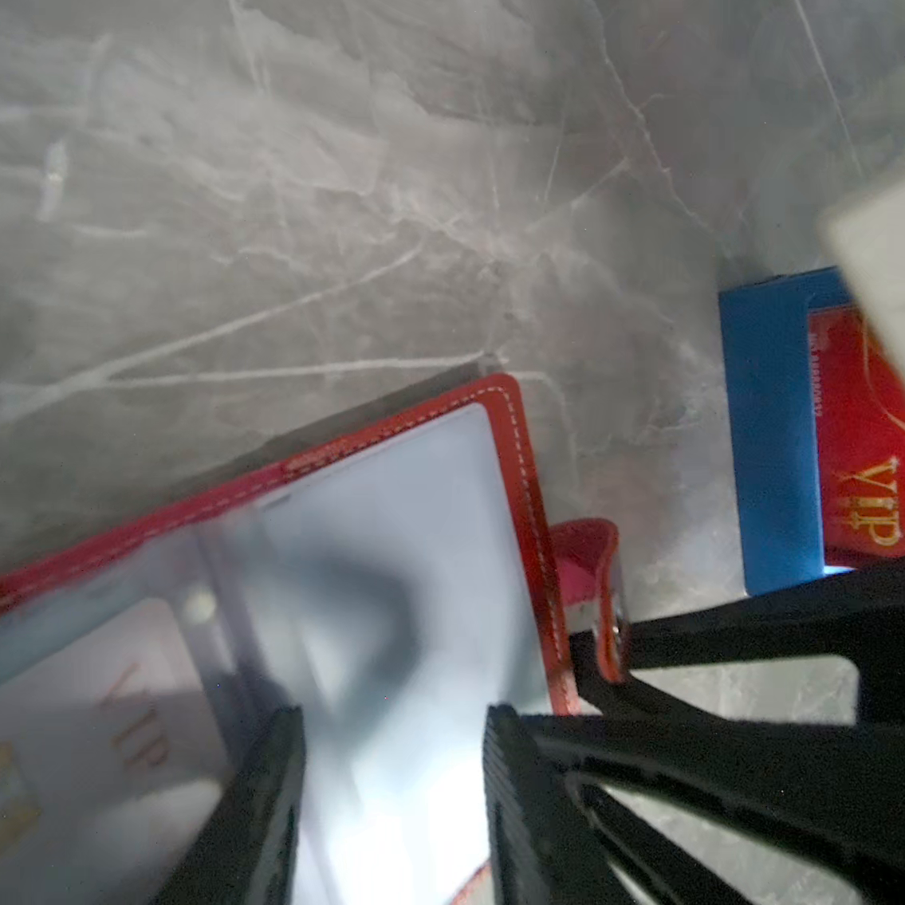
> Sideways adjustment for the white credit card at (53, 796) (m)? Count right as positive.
-0.050
